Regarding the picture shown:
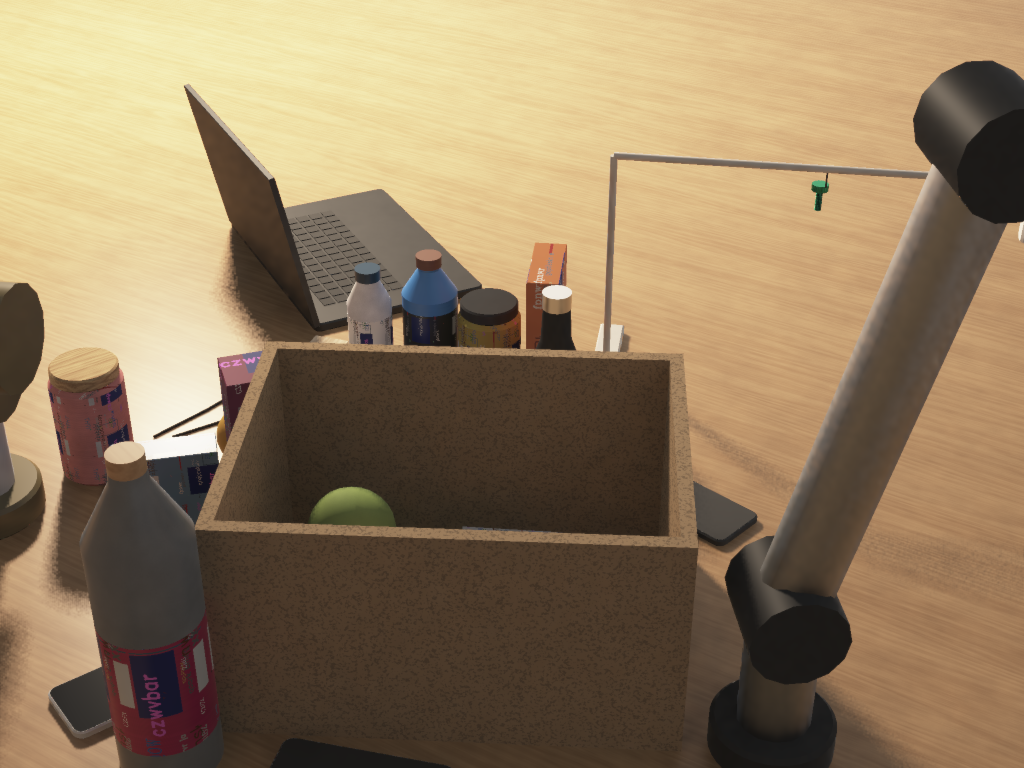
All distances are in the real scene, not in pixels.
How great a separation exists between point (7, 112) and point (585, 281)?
3.676 ft

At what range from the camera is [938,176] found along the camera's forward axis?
1035 mm

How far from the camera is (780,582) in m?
1.194

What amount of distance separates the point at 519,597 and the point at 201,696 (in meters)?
0.272

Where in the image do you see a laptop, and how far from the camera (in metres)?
(316, 231), 2.144 metres

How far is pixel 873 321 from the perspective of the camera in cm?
109.4

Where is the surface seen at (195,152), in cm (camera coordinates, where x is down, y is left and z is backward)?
(-36.7, 50.1, -241.2)

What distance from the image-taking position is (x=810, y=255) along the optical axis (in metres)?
2.110

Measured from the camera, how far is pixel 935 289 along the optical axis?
1.055 meters

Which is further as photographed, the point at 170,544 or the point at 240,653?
the point at 240,653

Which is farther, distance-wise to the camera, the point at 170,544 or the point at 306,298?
the point at 306,298

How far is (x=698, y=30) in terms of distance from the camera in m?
2.919

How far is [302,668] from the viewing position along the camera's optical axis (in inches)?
50.52

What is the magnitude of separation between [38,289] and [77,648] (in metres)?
0.742

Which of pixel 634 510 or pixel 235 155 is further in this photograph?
pixel 235 155

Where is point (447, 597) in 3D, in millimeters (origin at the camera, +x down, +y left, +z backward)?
(173, 52, -1234)

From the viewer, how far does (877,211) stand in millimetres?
2231

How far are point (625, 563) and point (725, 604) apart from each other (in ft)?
0.992
